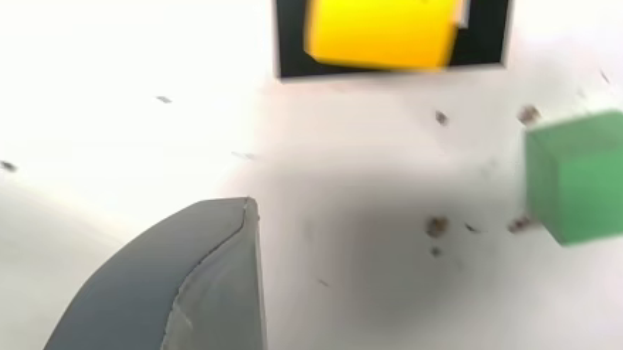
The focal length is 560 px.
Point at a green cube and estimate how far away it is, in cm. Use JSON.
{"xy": [596, 169], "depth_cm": 21.5}
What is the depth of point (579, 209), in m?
0.224
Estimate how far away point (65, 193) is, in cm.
28.3
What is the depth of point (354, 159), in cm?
26.3
